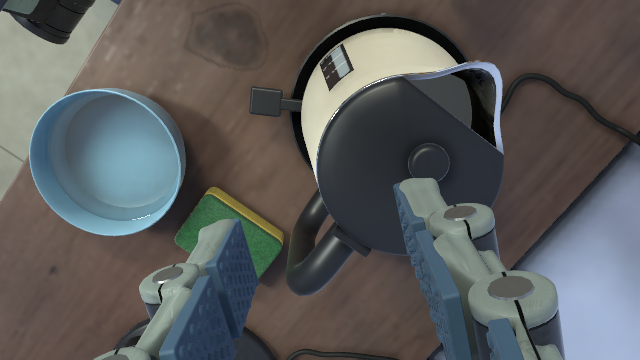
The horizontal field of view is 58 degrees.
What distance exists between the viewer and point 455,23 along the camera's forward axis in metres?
0.546

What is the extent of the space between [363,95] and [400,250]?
10.5cm

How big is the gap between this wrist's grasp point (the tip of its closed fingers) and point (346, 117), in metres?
0.196

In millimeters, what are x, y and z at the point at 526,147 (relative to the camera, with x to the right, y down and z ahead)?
(207, -33, 580)

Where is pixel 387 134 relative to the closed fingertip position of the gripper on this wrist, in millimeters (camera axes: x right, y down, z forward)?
(40, -52, 183)

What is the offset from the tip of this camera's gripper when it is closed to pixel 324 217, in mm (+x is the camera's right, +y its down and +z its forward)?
(3, 10, 365)

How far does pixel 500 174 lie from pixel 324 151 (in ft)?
0.365

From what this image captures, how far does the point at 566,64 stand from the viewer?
0.555m

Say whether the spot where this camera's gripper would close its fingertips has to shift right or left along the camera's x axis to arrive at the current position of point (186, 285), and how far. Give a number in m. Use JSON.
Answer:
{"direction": "left", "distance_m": 0.035}

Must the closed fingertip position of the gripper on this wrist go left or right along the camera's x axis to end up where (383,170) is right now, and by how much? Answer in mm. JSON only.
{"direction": "right", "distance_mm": 38}

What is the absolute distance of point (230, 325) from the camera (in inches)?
6.35

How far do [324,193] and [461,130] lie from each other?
3.68 inches

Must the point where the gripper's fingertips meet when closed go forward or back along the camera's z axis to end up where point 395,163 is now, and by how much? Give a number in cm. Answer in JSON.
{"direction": "forward", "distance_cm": 18.8}

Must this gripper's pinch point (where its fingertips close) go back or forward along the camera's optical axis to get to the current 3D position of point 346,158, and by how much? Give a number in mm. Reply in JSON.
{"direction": "forward", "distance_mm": 190}

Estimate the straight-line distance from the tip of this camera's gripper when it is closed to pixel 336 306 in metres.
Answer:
0.484

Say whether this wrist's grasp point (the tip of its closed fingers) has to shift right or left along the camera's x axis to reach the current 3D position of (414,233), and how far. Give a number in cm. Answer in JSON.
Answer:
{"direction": "right", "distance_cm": 2.4}

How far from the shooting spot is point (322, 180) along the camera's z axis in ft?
1.202

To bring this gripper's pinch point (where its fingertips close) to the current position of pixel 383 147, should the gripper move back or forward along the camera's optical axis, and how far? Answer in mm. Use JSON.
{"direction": "forward", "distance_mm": 185}

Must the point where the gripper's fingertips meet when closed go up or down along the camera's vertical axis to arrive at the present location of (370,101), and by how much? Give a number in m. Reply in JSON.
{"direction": "up", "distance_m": 0.072}

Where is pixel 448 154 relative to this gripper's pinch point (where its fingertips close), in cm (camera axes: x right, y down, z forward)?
(7.8, -4.0, 18.7)
